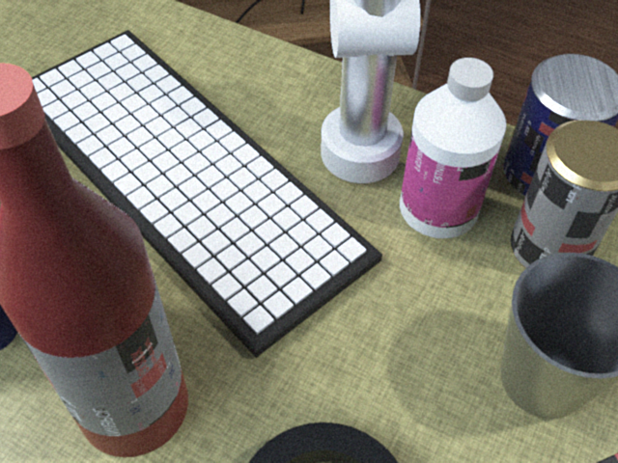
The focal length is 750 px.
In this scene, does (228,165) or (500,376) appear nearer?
(500,376)

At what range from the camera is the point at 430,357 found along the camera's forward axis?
559mm

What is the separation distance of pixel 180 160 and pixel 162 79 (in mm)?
103

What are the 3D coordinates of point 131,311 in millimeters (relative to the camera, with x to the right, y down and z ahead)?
(-90, 41, 388)

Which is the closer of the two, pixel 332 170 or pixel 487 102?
pixel 487 102

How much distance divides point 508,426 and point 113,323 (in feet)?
0.967

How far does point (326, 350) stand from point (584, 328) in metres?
0.188

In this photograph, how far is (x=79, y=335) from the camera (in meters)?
0.375

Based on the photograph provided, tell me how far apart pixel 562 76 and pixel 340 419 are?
31.2 centimetres

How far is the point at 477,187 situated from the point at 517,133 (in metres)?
0.078

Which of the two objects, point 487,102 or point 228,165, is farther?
point 228,165

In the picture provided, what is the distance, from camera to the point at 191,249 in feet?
1.948

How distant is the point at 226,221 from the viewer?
611mm

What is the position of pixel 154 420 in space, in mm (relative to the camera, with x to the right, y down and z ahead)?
(-99, 120, 484)

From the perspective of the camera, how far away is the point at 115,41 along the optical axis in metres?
0.735

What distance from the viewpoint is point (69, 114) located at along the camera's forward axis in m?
0.678

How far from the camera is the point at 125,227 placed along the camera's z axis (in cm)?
37.8

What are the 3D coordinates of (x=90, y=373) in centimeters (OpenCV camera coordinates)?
(-11.7, 7.6, 40.8)

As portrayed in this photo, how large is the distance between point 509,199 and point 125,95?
0.357 meters

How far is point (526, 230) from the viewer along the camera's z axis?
0.576m

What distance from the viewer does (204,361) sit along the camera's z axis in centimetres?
55.6
